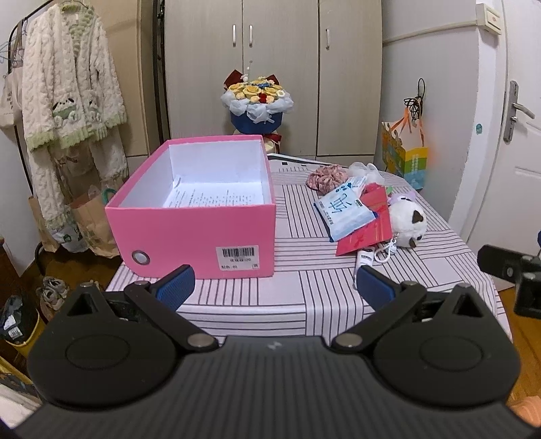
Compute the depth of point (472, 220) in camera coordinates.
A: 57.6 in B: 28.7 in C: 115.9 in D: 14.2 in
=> B
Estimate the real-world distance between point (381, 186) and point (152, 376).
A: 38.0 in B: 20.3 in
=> B
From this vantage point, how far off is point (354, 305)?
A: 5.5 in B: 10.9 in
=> B
